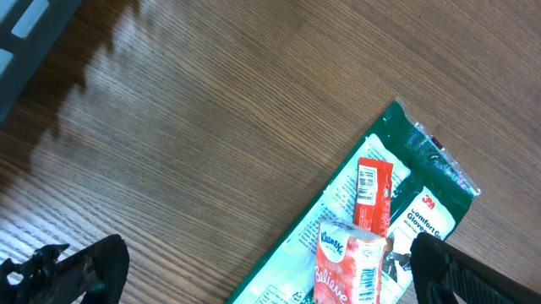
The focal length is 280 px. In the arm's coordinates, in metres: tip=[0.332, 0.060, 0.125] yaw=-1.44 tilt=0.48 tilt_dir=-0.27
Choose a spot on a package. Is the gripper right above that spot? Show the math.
Package: at (350, 246)
Where the gripper would land: (237, 190)
Offset right in the picture ~ 0.073 m
Offset up in the picture ~ -0.031 m
Picture right, in the arm's axes = (cos(yaw), sin(yaw)) = (cos(-1.44), sin(-1.44)) = (0.130, -0.991)
Picture up, in the arm's axes = (-sin(yaw), cos(yaw)) = (0.991, 0.130)
Move = offset right * picture right + offset up * picture up = 0.073 * (0.130, -0.991) + (-0.031) * (0.991, 0.130) = (-0.021, -0.076) m
New position = tip + move = (0.332, 0.060) + (-0.021, -0.076) = (0.311, -0.016) m
Length of the move = sqrt((-0.021)**2 + (-0.076)**2) = 0.079 m
Lined up (within 0.02 m)? 0.079 >= 0.02, so no
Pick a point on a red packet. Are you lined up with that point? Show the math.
Red packet: at (374, 184)
Where the gripper would land: (237, 190)
Offset right in the picture ~ 0.113 m
Offset up in the picture ~ 0.006 m
Picture right, in the arm's axes = (cos(yaw), sin(yaw)) = (cos(-1.44), sin(-1.44)) = (0.130, -0.991)
Picture up, in the arm's axes = (-sin(yaw), cos(yaw)) = (0.991, 0.130)
Move = offset right * picture right + offset up * picture up = 0.113 * (0.130, -0.991) + 0.006 * (0.991, 0.130) = (0.021, -0.111) m
New position = tip + move = (0.332, 0.060) + (0.021, -0.111) = (0.353, -0.051) m
Length of the move = sqrt(0.021**2 + (-0.111)**2) = 0.113 m
Lined up (within 0.02 m)? 0.113 >= 0.02, so no
